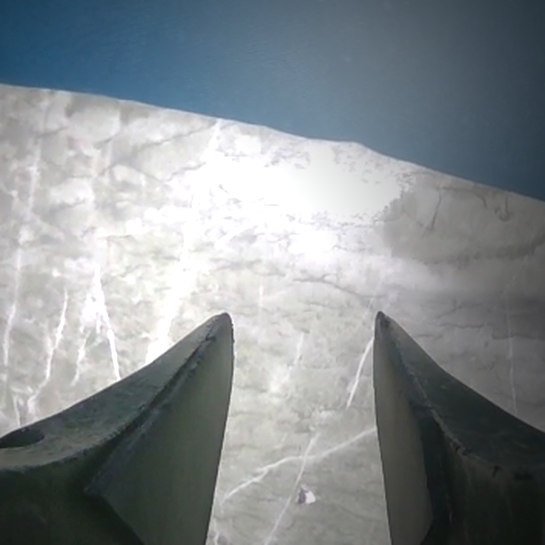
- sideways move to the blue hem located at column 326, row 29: right by 6mm
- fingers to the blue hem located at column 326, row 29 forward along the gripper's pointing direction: 73mm
